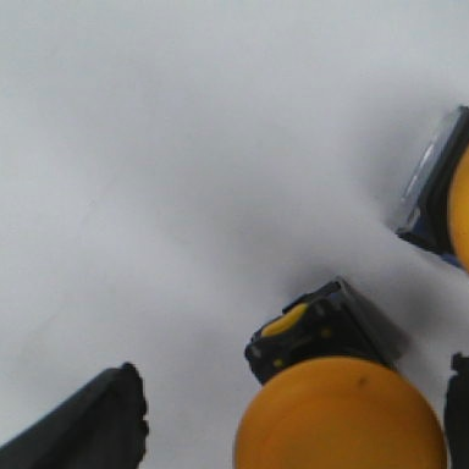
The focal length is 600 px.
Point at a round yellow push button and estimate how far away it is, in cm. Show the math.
Position in the image: (342, 452)
Edges: (235, 461), (446, 461)
Apparent size = 446 - 235 = 211 px
Real size ≈ 3.8 cm
Depth = focal length * real size / apparent size = 600 * 3.8 / 211 = 10.8 cm
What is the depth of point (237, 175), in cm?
17.4
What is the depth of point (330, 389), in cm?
10.5
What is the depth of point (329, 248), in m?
0.176
